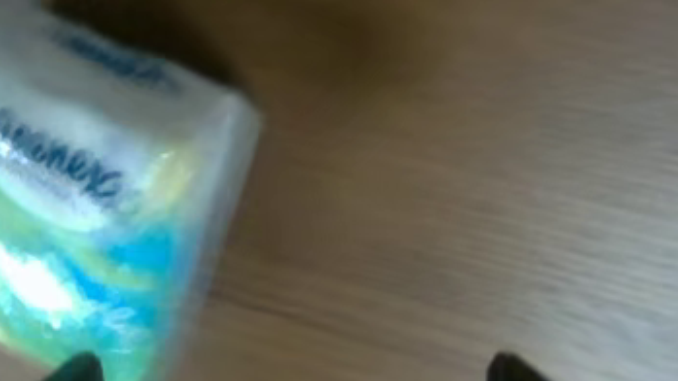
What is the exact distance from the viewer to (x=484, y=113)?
116 mm

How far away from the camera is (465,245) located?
0.132 meters

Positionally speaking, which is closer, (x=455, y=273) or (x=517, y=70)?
(x=517, y=70)

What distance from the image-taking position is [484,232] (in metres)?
0.130

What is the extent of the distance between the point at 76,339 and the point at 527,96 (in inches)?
3.78

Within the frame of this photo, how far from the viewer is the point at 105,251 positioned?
10.8 cm

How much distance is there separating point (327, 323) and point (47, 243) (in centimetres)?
6.9

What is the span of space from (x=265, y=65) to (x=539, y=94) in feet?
0.162

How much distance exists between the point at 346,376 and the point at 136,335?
5.8cm

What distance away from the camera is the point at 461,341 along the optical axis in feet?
0.480

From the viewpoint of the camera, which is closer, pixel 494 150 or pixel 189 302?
pixel 494 150

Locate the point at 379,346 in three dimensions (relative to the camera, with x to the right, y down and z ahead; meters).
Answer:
(0.009, 0.037, 0.152)

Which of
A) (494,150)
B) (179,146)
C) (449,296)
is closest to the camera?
(179,146)

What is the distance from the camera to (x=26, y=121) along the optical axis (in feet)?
0.308

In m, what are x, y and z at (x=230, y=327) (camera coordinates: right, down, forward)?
(-0.028, 0.034, 0.158)

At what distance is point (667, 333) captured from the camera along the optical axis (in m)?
0.134

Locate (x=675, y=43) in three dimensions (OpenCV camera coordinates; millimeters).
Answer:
(53, -24, 104)

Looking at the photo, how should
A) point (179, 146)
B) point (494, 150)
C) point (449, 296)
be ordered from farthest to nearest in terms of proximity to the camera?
point (449, 296)
point (494, 150)
point (179, 146)

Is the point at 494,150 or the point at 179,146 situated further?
the point at 494,150

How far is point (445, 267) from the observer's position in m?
0.136

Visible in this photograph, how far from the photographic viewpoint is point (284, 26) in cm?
11.3

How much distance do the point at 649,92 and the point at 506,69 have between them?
23 mm
